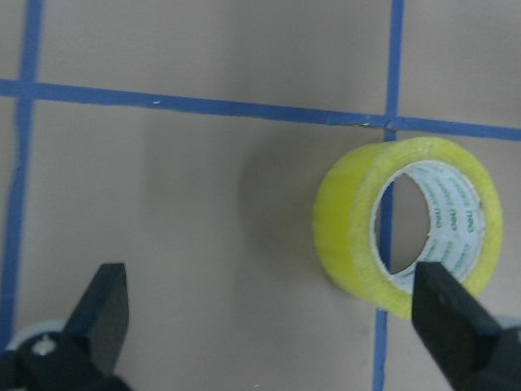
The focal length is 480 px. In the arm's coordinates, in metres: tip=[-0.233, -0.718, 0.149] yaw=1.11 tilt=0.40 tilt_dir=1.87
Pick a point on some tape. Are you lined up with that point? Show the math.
Tape: pixel (455, 184)
Spot straight below the gripper: (191, 236)
Gap right in the image: about 0.166 m
Gap up in the image: about 0.030 m
Image right, in the arm's axes = (cos(yaw), sin(yaw)) = (cos(1.11), sin(1.11)) = (0.445, 0.896)
Image up, in the arm's axes = (-sin(yaw), cos(yaw)) = (-0.896, 0.445)
Move = gap right * image right + gap up * image up = 0.166 * (0.445, 0.896) + 0.030 * (-0.896, 0.445) = (0.047, 0.162) m
Goal = tip + move = (-0.233, -0.718) + (0.047, 0.162) = (-0.186, -0.556) m
Length of the move = sqrt(0.047^2 + 0.162^2) = 0.169 m
Lined up (within 0.02 m)? 0.169 >= 0.02, so no
